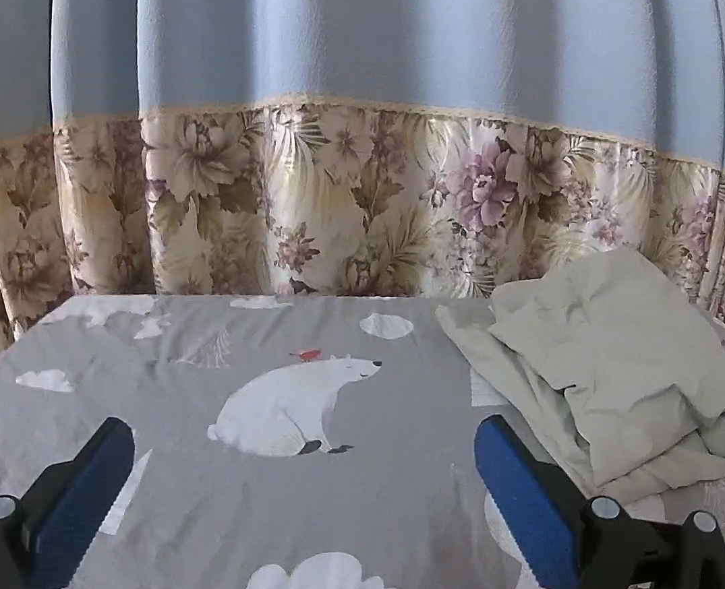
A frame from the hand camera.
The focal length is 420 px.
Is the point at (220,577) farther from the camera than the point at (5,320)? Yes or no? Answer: No
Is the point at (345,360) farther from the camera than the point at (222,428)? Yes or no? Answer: Yes
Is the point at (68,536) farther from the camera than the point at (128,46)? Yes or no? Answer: No
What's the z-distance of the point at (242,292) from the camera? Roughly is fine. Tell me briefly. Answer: Maybe 64 centimetres.
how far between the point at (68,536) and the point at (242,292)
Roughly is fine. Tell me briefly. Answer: roughly 60 centimetres
